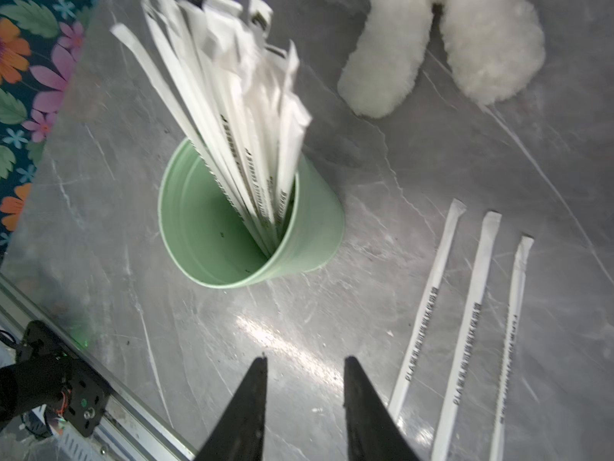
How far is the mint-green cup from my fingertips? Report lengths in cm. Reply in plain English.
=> The distance from the fingertips to the mint-green cup is 13.6cm.
